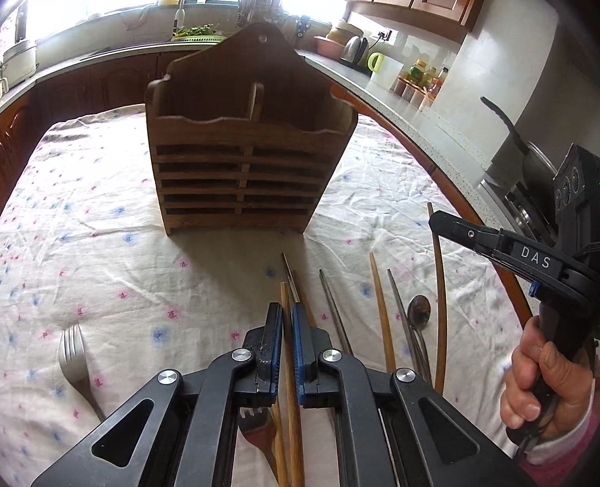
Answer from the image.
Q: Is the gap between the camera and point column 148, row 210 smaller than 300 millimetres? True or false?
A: True.
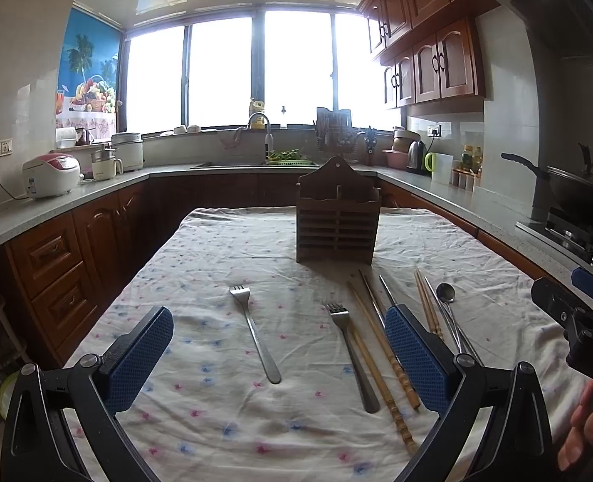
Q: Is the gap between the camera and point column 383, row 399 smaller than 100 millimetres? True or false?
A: False.
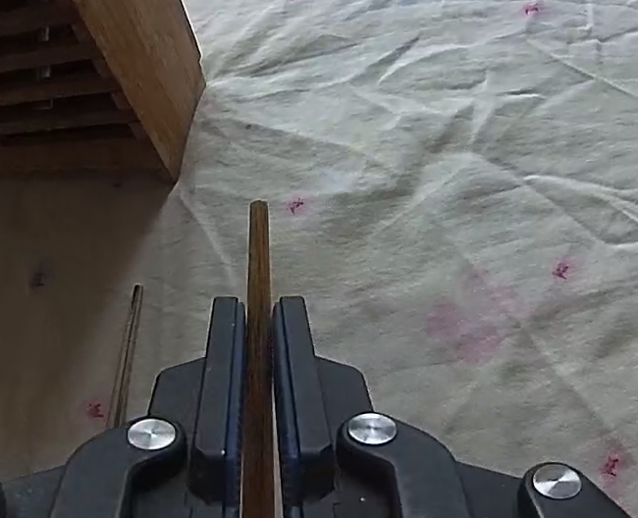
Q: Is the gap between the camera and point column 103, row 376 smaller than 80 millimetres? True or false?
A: False.
